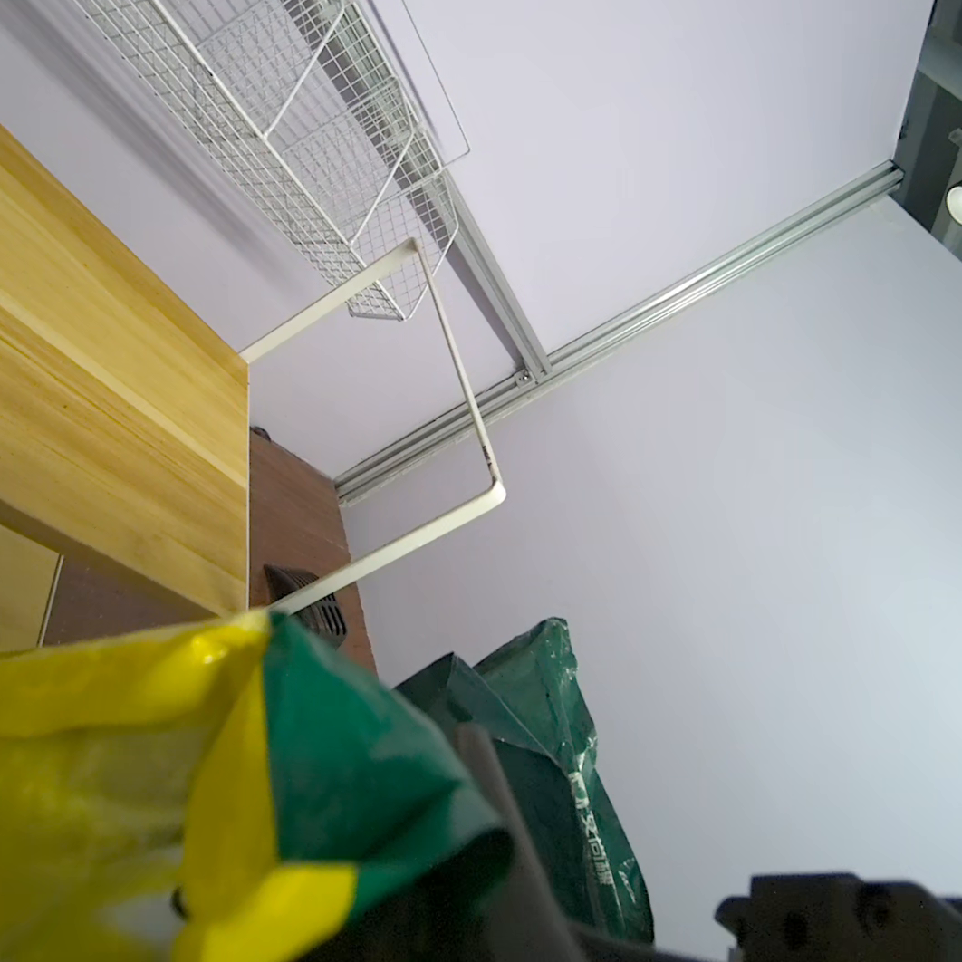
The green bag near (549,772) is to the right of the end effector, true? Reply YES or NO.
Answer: YES
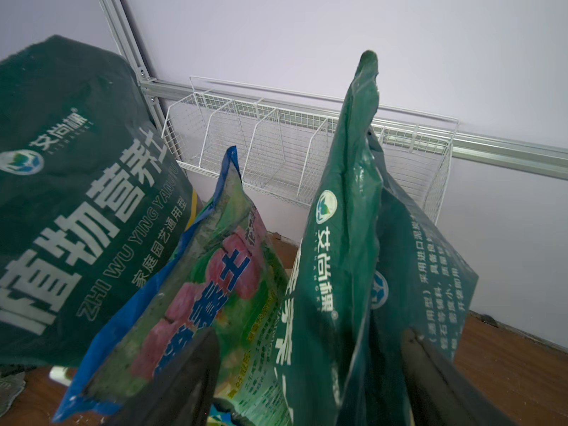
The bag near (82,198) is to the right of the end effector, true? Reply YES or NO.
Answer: NO
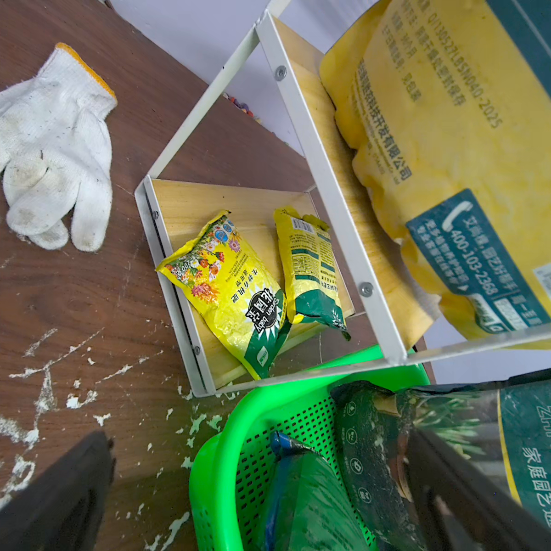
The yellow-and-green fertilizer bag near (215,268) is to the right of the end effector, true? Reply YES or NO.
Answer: NO
